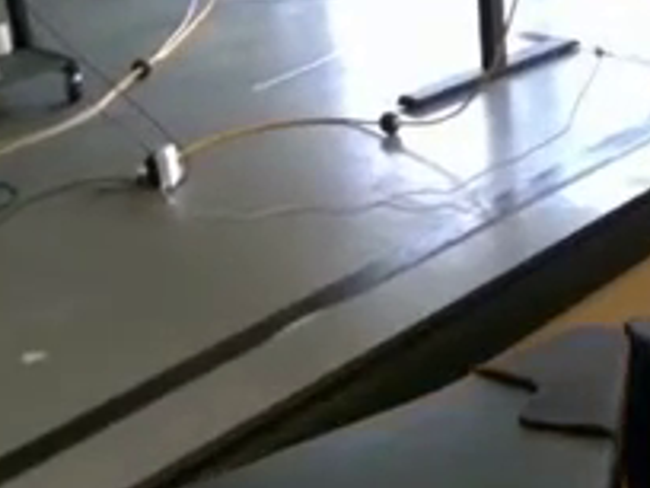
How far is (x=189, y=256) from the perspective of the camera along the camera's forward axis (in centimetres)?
257.0

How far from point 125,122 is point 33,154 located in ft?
1.034

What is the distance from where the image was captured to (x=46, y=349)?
7.421 feet

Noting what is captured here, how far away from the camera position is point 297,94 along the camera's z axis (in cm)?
351.0

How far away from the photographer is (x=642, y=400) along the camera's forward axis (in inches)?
3.51

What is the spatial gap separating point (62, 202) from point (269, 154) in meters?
0.571

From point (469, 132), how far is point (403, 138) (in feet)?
0.660

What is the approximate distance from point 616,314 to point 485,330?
6.1 centimetres

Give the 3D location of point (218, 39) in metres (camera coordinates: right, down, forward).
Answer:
(-0.397, -0.796, 4.135)

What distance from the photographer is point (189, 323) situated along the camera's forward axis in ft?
7.488

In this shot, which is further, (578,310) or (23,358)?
(23,358)

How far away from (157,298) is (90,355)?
0.753ft

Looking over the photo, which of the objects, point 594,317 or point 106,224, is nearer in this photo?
point 594,317

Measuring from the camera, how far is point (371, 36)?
3.992 meters

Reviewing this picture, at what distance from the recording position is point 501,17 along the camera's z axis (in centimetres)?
335.7

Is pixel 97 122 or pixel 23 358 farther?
pixel 97 122

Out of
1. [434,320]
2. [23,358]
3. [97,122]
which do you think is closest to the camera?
[434,320]

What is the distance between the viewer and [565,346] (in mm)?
96

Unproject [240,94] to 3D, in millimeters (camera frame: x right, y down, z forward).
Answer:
(-268, -505, 3565)

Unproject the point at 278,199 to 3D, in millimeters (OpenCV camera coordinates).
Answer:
(-110, -120, 2797)

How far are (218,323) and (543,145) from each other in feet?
3.843

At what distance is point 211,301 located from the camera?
92.84 inches

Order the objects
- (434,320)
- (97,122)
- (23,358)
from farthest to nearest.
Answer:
(97,122)
(23,358)
(434,320)
